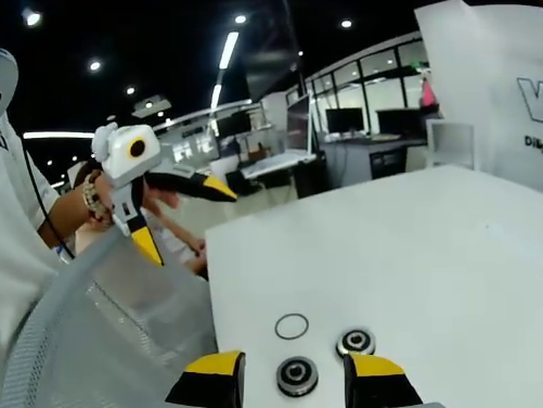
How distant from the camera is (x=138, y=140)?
23.7 centimetres

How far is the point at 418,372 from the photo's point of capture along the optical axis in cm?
14.6

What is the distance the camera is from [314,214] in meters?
0.595

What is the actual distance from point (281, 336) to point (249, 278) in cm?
14.9

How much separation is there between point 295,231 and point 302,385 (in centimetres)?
37.5

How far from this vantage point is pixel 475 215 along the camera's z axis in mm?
403

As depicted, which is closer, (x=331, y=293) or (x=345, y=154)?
(x=331, y=293)

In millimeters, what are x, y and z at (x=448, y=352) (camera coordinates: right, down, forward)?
(190, 152, 151)

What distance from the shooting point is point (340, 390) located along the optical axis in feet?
0.522

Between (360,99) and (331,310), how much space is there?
442.3 centimetres

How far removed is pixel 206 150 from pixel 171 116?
1.254 metres

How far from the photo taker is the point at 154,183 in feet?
0.948

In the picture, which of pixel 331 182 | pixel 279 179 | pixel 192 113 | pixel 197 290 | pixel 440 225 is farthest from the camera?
pixel 192 113

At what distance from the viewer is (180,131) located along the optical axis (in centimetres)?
501.8

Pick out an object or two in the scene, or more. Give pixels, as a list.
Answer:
- grey mesh chair (87, 344)
- ring (291, 327)

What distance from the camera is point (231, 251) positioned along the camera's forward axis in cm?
50.0

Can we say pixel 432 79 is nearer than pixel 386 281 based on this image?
No

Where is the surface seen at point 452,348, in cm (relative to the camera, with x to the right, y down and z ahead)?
(19.7, 15.1, 15.3)
